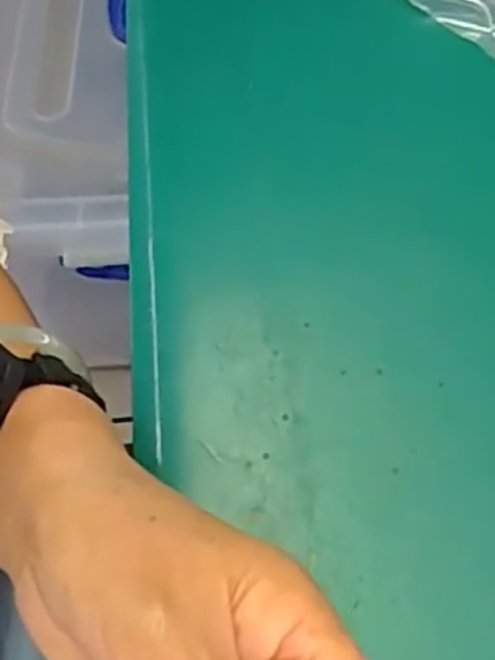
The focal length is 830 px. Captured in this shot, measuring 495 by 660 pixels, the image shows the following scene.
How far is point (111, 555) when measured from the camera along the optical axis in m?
0.220

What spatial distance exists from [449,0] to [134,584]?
29.7cm

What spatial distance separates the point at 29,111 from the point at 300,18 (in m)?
0.459

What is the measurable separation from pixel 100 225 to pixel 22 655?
0.424 m

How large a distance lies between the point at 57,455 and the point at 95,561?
43 millimetres

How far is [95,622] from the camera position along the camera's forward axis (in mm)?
214

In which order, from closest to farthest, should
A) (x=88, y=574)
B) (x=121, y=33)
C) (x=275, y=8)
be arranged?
(x=88, y=574) → (x=275, y=8) → (x=121, y=33)

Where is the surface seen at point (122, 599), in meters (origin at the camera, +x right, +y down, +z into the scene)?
(-0.031, 0.066, 0.213)

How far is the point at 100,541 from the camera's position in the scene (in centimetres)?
22.3

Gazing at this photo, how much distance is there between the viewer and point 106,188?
2.513ft

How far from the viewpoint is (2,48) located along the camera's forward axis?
0.918 m

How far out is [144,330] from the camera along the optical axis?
323mm

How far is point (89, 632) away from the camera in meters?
0.216

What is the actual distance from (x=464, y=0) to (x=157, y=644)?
0.309m

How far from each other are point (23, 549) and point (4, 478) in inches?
1.20

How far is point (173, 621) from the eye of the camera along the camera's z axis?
8.25 inches

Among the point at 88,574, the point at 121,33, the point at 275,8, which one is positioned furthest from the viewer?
the point at 121,33

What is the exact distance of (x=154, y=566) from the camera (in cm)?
21.7

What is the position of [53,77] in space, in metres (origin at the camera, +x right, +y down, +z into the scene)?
(-0.198, -0.259, 0.841)

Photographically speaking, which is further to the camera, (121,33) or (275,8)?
(121,33)

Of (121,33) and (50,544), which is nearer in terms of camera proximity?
(50,544)

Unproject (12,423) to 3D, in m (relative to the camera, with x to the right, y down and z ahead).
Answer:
(-0.075, 0.029, 0.272)
